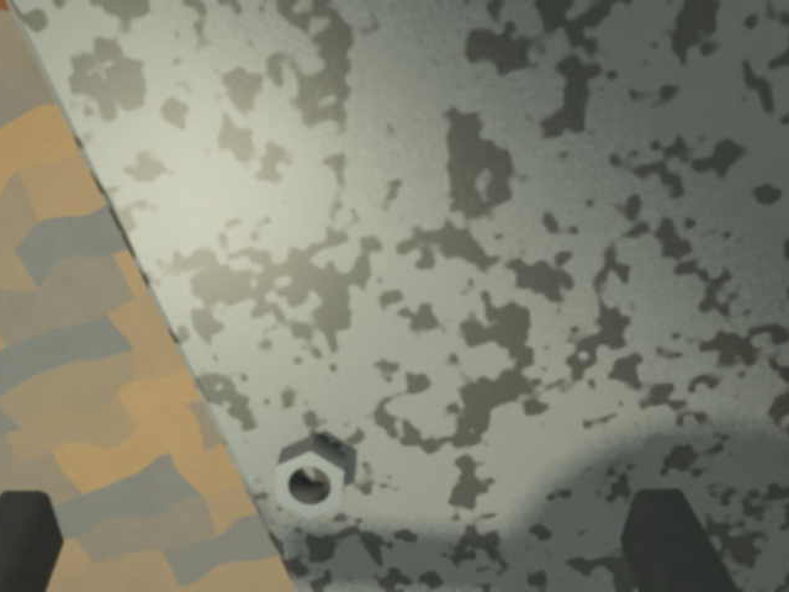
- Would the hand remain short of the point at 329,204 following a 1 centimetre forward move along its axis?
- Yes
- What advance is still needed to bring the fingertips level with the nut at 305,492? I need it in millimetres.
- 13 millimetres more.
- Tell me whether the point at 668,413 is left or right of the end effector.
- That's right.
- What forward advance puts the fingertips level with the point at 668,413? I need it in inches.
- Roughly 0.6 inches ahead of the tips.
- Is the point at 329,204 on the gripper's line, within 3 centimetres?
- No
